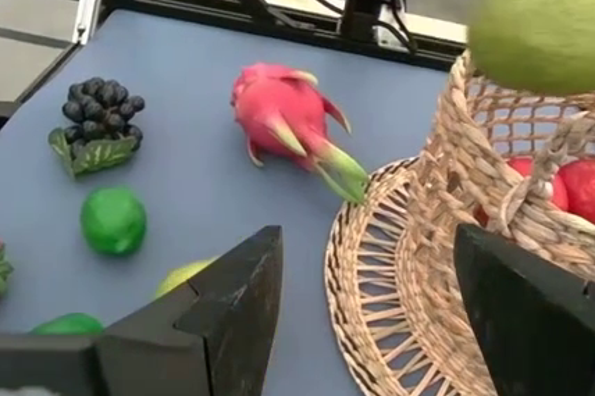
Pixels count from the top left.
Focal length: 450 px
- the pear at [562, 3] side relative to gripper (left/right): right
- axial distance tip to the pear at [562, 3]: 0.11 m
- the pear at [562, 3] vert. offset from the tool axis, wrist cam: 0.05 m up
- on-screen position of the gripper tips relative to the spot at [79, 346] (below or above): above
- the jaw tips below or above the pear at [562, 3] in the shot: below
